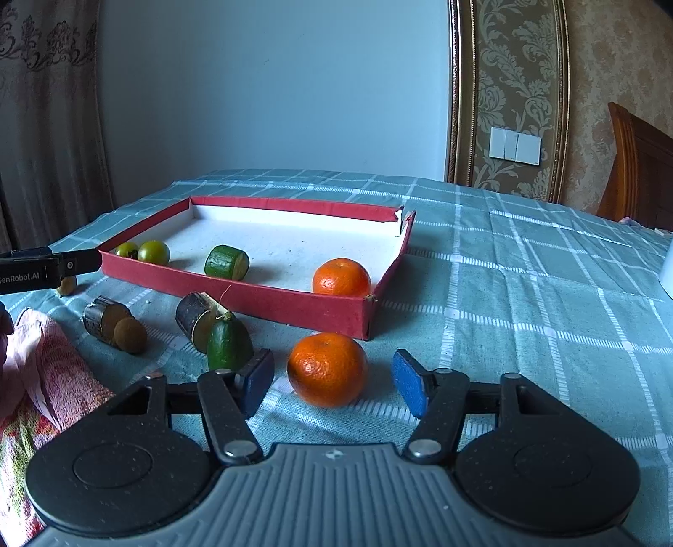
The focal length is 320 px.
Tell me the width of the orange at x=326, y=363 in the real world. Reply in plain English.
I'd put it at 4.0 centimetres.
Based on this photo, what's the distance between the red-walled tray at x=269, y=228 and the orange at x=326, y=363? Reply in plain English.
~27.1 centimetres
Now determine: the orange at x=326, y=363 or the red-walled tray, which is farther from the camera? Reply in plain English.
The red-walled tray, it's more distant.
